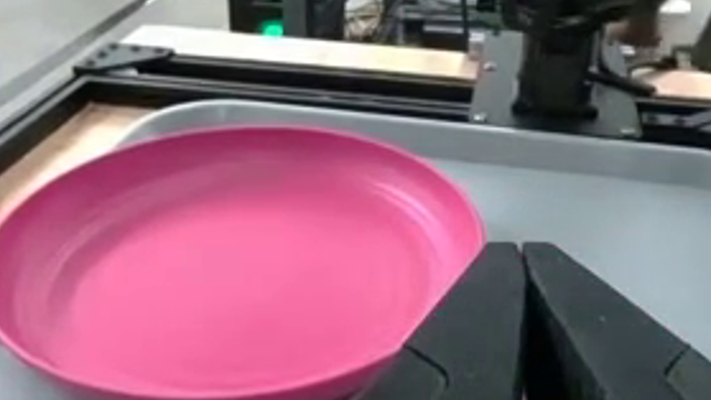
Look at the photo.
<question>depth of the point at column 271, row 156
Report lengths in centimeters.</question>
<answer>I'd estimate 55.5 centimeters.</answer>
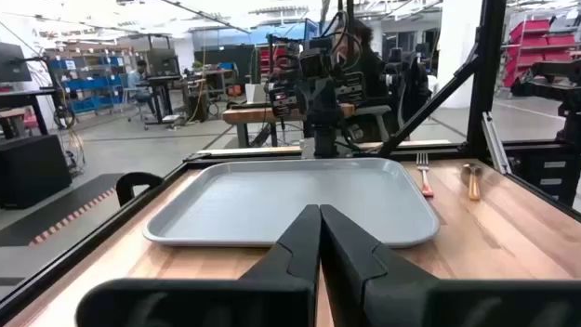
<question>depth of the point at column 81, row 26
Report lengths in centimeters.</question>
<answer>I'd estimate 496.8 centimeters.</answer>
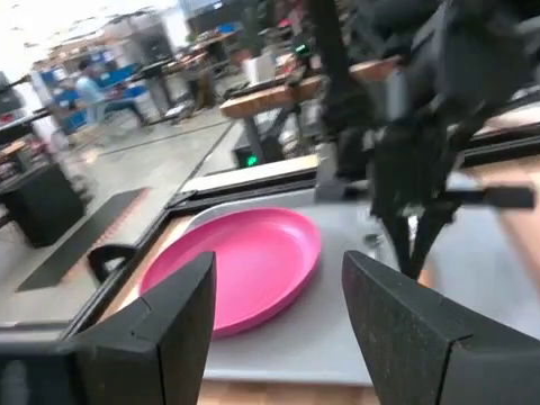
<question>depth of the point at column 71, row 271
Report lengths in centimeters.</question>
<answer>I'd estimate 257.1 centimeters.</answer>
